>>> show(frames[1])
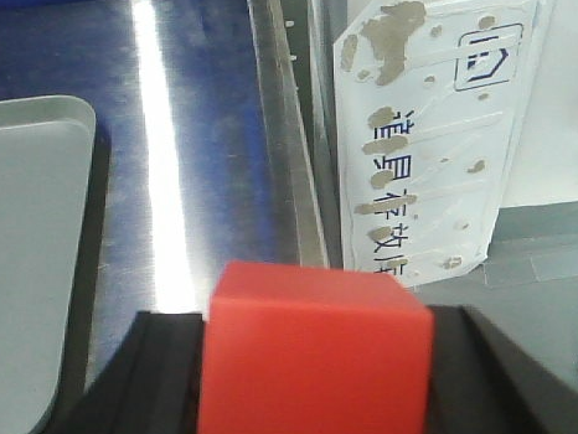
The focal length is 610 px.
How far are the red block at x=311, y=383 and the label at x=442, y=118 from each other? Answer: Roughly 87.9 cm
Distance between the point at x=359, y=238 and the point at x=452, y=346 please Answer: Roughly 100.0 cm
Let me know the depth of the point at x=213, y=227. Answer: Roughly 35.0 cm
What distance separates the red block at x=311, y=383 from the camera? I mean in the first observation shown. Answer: Roughly 9.2 cm
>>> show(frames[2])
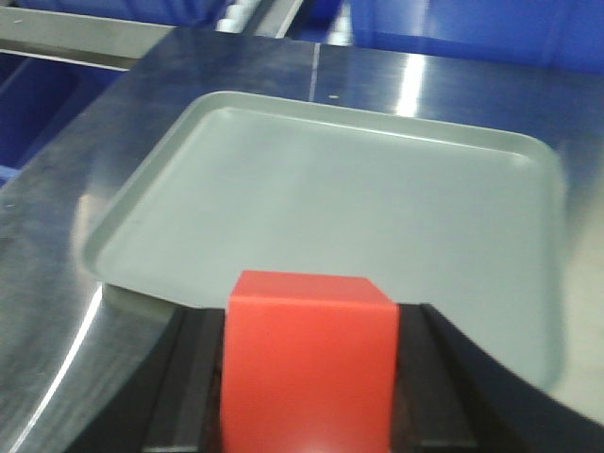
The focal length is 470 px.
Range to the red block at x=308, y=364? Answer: Roughly 9.2 cm
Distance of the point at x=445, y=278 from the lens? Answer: Roughly 32.2 cm
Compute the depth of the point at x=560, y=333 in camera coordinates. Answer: Roughly 29.0 cm
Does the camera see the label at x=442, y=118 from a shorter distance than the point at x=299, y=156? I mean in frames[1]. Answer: No
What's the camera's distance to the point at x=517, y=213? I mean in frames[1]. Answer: Roughly 117.4 cm
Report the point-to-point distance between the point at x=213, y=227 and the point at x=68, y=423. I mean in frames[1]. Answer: Roughly 26.7 cm
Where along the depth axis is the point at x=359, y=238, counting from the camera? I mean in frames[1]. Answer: Roughly 109.9 cm
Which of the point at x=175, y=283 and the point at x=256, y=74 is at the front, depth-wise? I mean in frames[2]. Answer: The point at x=175, y=283
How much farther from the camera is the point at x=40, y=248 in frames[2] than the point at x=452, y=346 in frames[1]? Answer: 26.7 cm
